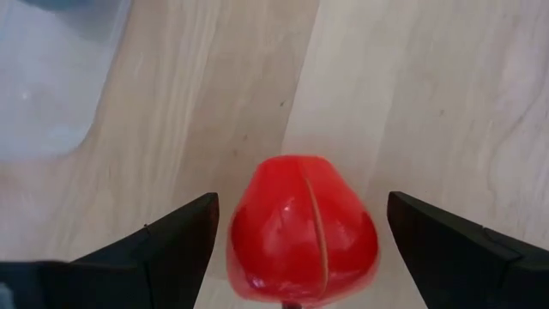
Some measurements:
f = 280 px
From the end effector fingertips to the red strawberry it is 3 centimetres.
